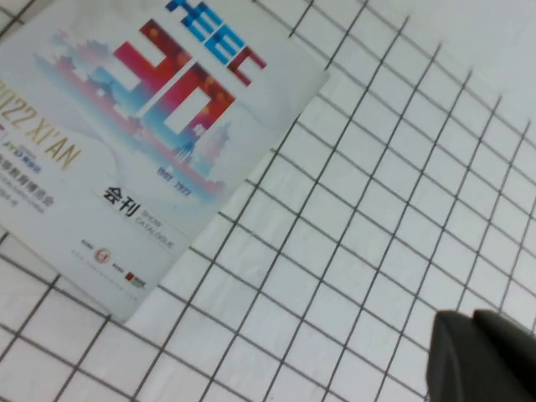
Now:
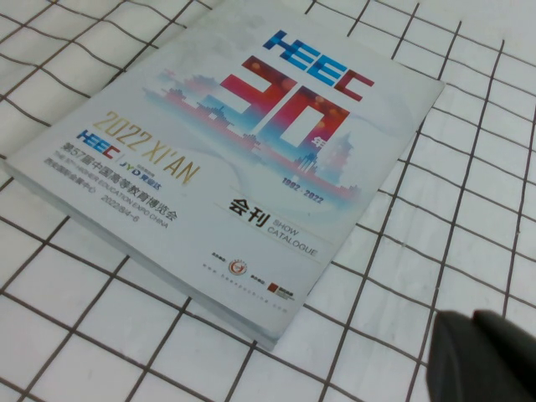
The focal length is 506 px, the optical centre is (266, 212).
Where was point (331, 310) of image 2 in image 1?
[178, 289]
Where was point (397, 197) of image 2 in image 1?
[259, 187]
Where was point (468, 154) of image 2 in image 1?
[332, 147]
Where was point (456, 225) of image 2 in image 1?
[300, 217]
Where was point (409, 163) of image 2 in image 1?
[278, 154]
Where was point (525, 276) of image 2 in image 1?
[340, 265]
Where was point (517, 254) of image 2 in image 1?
[340, 245]
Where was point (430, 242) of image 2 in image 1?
[274, 231]
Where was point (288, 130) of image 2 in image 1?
[173, 114]
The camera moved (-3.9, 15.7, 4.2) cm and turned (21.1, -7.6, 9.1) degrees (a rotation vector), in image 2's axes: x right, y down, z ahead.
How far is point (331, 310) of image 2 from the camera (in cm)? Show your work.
Match in image 1: (178, 289)
Lens distortion: small
Corrected for the turn = (178, 289) rotated by (-21.1, 7.6, -9.1) degrees = (270, 508)
Parallax in y = 508 − 310 = 198 px
Pixels from centre = 508 − 212 = 296 px
Depth = (focal length × move down − pixels from centre × move ahead) ÷ parallax = (506 × 15.7 − 296 × 4.2) ÷ 198 = (7944.2 − 1243.2) ÷ 198 = 6701 ÷ 198 = 33.8 cm
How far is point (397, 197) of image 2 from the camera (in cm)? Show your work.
Match in image 1: (259, 187)
Lens distortion: small
Corrected for the turn = (259, 187) rotated by (-21.1, 7.6, -9.1) degrees = (340, 375)
Parallax in y = 375 − 197 = 178 px
Pixels from centre = 375 − 212 = 163 px
Depth = (focal length × move down − pixels from centre × move ahead) ÷ parallax = (506 × 15.7 − 163 × 4.2) ÷ 178 = (7944.2 − 684.6) ÷ 178 = 7259.6 ÷ 178 = 40.8 cm
